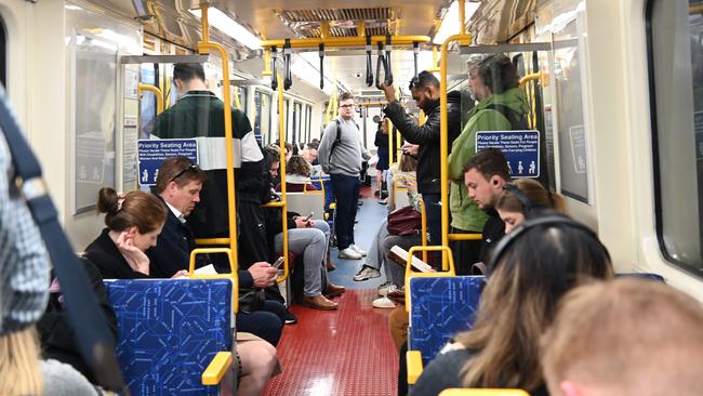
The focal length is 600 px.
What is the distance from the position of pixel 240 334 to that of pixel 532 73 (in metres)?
2.33

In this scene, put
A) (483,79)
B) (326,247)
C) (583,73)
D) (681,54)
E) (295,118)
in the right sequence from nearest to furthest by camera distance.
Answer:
(681,54) → (583,73) → (483,79) → (326,247) → (295,118)

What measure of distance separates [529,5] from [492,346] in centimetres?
264

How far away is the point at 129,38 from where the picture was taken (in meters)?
3.54

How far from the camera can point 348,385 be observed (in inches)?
136

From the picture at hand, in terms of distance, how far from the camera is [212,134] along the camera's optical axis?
350cm

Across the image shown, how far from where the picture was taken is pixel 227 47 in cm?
431

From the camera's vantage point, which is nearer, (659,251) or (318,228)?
(659,251)

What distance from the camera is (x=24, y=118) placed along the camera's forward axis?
2801mm

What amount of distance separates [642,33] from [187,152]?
234 centimetres

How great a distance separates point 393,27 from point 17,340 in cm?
346

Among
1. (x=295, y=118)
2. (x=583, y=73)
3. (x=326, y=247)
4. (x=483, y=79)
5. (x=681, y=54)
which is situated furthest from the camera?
(x=295, y=118)

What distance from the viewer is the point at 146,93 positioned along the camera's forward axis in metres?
3.93

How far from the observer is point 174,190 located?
10.2 feet

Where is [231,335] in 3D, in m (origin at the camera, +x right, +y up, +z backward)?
(-0.47, -0.55, -2.38)

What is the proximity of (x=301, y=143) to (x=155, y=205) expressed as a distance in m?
13.1

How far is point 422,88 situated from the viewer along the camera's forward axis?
13.3ft

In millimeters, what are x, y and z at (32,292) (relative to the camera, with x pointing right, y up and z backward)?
(-431, -128, -811)

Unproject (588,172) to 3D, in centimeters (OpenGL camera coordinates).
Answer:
(106, 11, -269)

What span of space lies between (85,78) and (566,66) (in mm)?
2427

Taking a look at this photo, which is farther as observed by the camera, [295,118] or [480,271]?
[295,118]

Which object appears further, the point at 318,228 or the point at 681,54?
the point at 318,228

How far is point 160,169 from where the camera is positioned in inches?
126
